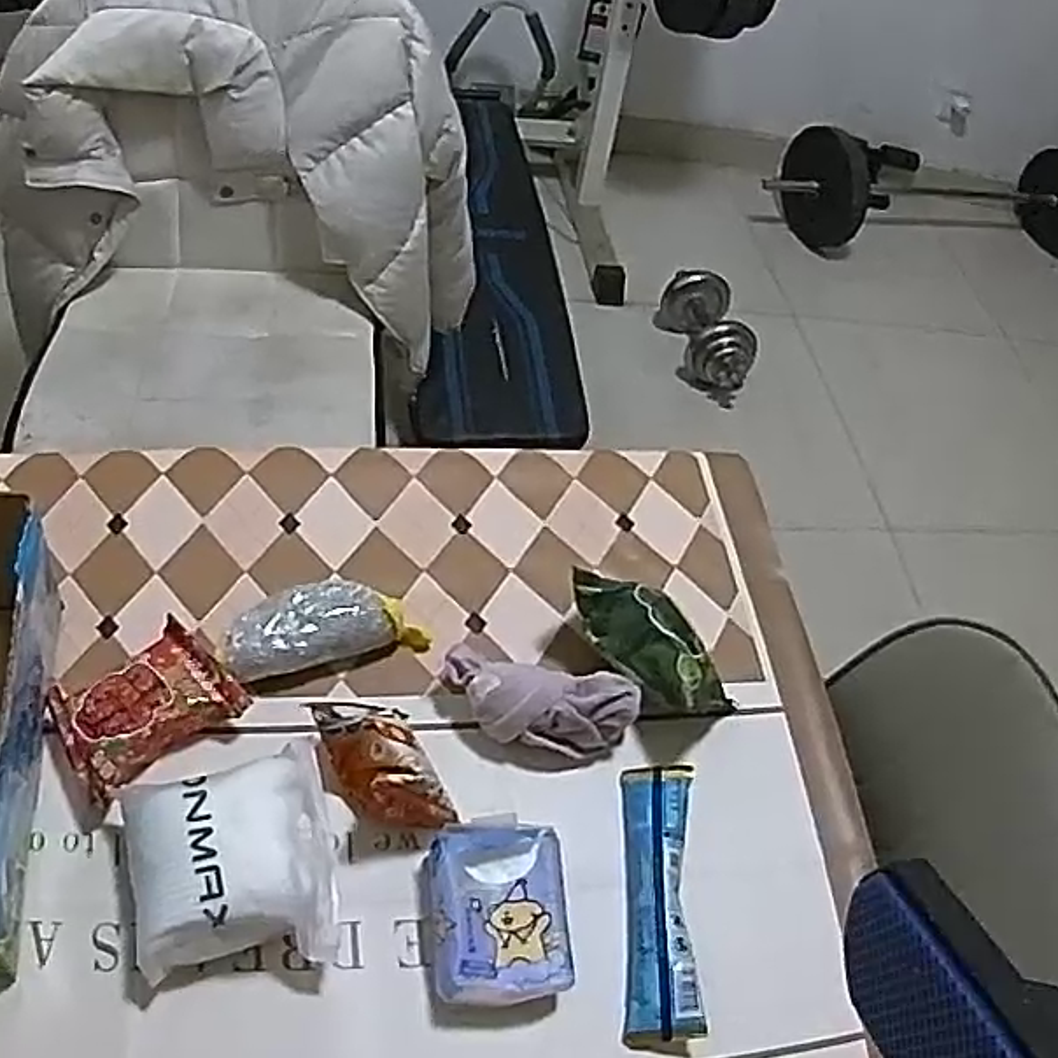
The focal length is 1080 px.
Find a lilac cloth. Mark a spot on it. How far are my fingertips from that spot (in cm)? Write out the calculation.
Where the fingertips would meet: at (406, 849), depth ~ 12.9 cm
Lilac cloth: at (542, 705), depth ~ 69.1 cm
Ahead = object depth - fingertip depth = 69.1 - 12.9 = 56.2 cm
Right of the fingertips ~ 9.3 cm
Down from the fingertips ~ 6.2 cm
Total distance = sqrt(ahead**2 + right**2 + down**2) = sqrt(56.2**2 + 9.3**2 + 6.2**2) = 57.3 cm
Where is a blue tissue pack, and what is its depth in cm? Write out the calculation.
Location: (501, 918)
Opposite edges: (420, 923), (565, 906)
Span in pixels = sqrt((565 - 420)**2 + (923 - 906)**2) = 146 px
True span ~ 8.7 cm
Distance from the camera = focal length * true span / span in pixels = 1080 * 8.7 / 146 = 64.4 cm
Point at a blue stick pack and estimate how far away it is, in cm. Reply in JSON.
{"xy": [664, 908], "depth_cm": 63.8}
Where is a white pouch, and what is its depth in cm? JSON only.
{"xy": [219, 873], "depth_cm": 59.0}
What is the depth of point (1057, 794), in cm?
74.3
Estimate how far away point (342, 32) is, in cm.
113.6
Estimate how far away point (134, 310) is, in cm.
132.3
